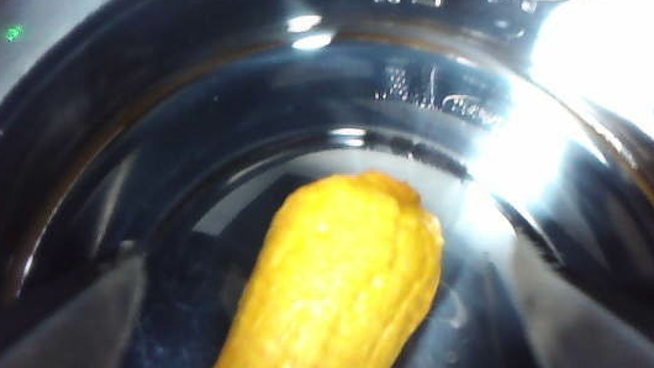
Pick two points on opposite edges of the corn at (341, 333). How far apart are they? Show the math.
Real size ~ 3.6 cm
Endpoints: (243, 294), (398, 357)
Size in the image = sqrt((398 - 243)**2 + (357 - 294)**2) = 167 px
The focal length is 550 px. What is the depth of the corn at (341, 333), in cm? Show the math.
Depth = focal length * real size / size in the image = 550 * 3.6 / 167 = 11.9 cm
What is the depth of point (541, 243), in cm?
15.1
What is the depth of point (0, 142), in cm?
12.5
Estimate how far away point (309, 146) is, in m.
0.167
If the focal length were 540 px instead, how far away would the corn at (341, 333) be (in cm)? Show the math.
Depth = focal length * real size / size in the image = 540 * 3.6 / 167 = 11.6 cm
